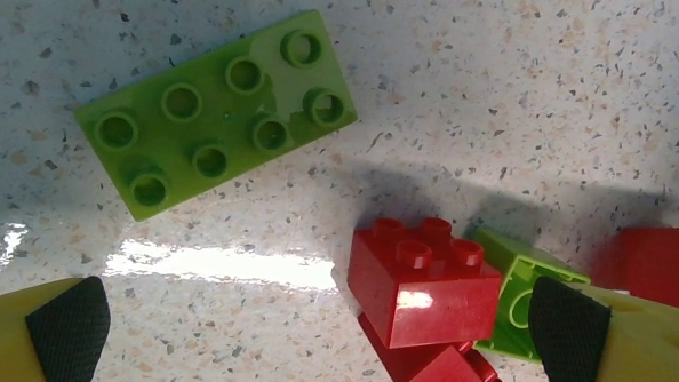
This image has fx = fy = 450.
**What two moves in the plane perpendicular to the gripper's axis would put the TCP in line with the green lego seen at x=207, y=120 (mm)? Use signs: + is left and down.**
28, -28

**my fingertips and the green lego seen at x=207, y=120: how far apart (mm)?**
50

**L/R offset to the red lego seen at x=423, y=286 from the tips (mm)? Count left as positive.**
-26

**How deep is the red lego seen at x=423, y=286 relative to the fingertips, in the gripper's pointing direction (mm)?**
16

